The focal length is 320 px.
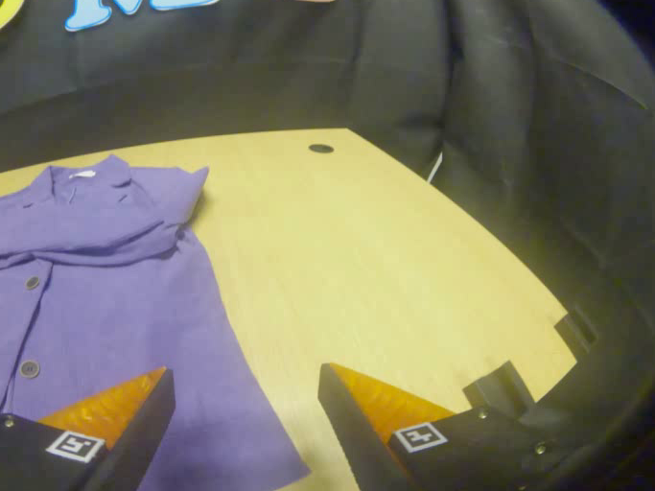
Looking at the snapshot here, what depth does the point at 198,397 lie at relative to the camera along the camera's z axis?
0.205 meters

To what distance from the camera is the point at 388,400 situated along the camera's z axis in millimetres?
116

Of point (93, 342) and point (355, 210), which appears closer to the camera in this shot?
point (93, 342)

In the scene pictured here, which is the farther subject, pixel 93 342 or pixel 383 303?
pixel 383 303

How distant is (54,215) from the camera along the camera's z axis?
319mm

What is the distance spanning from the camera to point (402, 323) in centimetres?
30.8

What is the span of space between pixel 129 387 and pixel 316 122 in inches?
30.32

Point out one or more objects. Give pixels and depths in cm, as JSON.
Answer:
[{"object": "garment", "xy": [75, 301], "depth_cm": 23.9}]

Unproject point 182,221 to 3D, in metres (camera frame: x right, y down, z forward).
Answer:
(-0.172, -0.033, 0.338)

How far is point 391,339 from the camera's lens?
291 mm

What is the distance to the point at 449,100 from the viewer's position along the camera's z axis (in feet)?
2.277

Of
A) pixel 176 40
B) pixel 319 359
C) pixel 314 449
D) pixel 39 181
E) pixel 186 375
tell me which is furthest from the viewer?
pixel 176 40

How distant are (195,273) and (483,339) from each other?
1.087 ft

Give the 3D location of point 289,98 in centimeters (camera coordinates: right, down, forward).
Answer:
(-7.2, -39.9, 66.1)

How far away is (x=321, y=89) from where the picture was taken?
2.217 ft

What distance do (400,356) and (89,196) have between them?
1.719ft

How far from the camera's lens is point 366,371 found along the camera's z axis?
0.847 ft

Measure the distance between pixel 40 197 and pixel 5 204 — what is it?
9.3cm
